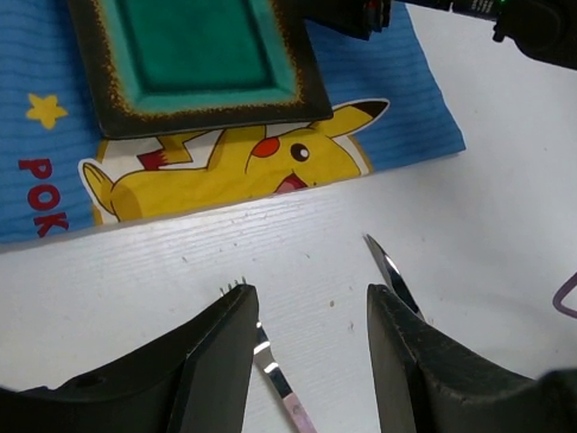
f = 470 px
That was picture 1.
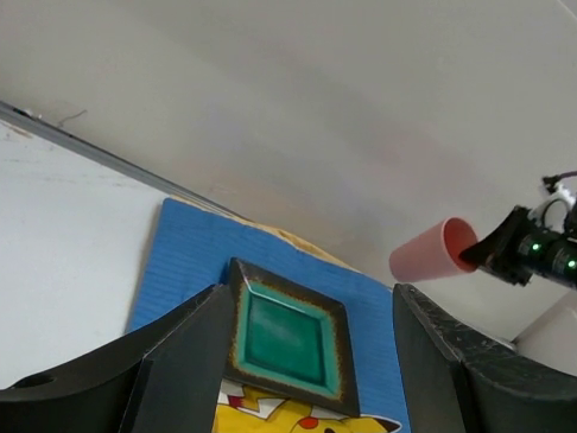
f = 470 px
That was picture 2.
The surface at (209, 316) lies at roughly five inches from the camera.
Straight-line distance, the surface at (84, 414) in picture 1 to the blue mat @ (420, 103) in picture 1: twenty-one inches.
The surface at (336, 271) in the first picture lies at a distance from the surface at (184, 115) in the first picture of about seven inches.
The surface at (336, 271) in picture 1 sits sixteen inches from the camera.
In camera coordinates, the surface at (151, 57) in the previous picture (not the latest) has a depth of sixteen inches.
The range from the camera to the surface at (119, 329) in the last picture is twenty-one inches.
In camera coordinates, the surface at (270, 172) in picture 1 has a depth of sixteen inches.
